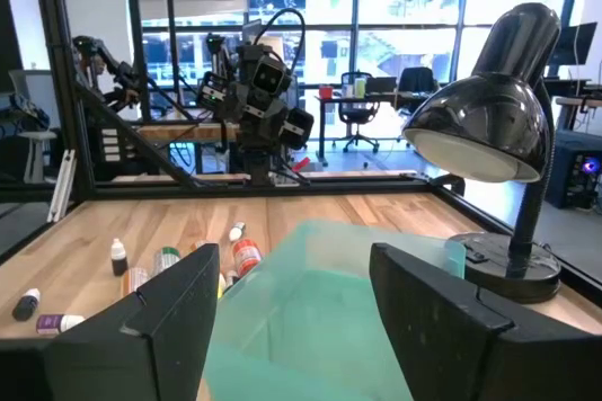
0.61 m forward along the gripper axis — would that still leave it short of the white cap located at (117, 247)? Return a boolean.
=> False
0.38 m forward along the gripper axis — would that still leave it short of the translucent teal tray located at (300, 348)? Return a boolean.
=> False
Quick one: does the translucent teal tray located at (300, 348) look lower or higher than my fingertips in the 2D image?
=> Lower.
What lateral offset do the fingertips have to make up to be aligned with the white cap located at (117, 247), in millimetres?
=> Left by 207 mm.
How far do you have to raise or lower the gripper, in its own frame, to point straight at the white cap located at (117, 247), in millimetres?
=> Down by 165 mm.
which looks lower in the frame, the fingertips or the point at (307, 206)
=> The fingertips.
